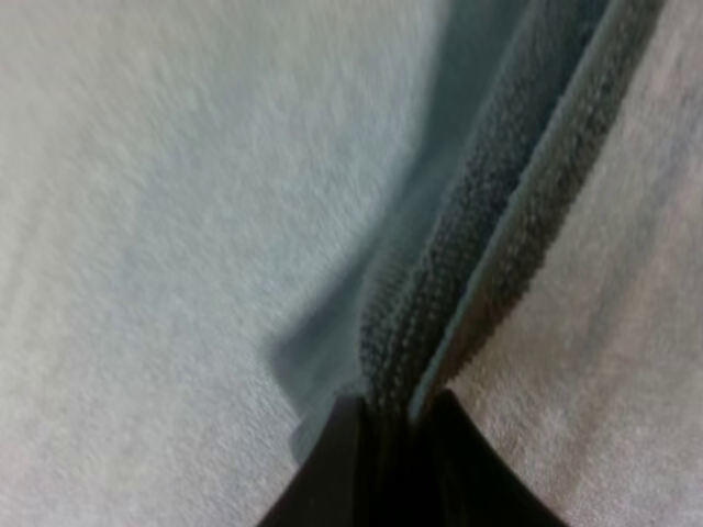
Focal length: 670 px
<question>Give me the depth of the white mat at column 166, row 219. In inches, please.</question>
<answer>16.9 in</answer>
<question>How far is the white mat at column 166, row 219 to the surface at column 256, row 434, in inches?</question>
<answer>5.8 in</answer>
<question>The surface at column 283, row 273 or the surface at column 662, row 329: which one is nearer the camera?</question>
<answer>the surface at column 662, row 329</answer>
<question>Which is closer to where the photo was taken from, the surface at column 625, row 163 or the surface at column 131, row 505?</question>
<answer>the surface at column 625, row 163</answer>
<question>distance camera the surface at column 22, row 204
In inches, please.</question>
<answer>18.3 in</answer>
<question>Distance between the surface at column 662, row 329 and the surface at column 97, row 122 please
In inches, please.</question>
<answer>14.5 in</answer>
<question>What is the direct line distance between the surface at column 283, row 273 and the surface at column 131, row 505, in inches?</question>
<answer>7.0 in</answer>
